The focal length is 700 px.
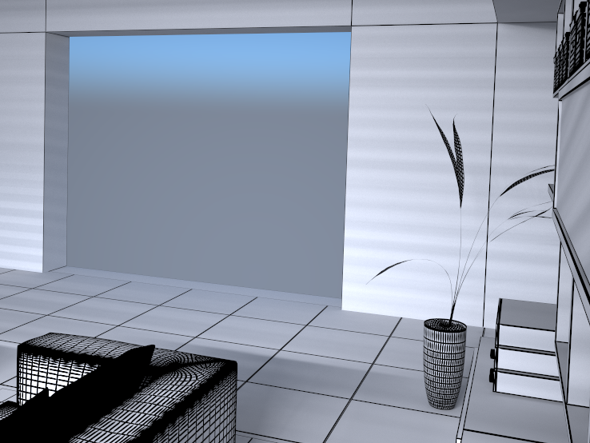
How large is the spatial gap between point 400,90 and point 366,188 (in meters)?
0.79

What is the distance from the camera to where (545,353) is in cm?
276

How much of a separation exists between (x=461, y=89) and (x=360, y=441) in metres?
2.82

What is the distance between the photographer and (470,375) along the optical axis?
3.17 m

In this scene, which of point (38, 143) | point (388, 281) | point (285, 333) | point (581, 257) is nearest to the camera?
point (581, 257)

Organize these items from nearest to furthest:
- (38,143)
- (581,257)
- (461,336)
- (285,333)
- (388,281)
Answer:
(581,257)
(461,336)
(285,333)
(388,281)
(38,143)

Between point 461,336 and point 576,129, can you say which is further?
point 461,336

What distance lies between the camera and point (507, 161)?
515cm

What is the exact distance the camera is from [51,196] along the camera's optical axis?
650 centimetres

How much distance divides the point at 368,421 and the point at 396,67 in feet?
9.04

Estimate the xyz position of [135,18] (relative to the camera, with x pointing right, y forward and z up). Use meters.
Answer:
(-1.38, 5.90, 1.75)

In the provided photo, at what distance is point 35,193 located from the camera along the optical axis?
6422mm

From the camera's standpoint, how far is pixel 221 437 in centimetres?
267

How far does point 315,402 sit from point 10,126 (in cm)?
421

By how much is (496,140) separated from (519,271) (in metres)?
0.96

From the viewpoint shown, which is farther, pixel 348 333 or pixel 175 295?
pixel 175 295

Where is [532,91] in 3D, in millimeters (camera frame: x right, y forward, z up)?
(1679, 5039, 925)

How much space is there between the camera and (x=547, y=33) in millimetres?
4957

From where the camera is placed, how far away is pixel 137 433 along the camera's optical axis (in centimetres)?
212

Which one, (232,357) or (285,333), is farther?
(285,333)

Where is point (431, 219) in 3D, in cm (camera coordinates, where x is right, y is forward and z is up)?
(102, 537, 2)

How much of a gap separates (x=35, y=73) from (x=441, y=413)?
463cm

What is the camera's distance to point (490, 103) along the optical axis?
5.13 meters
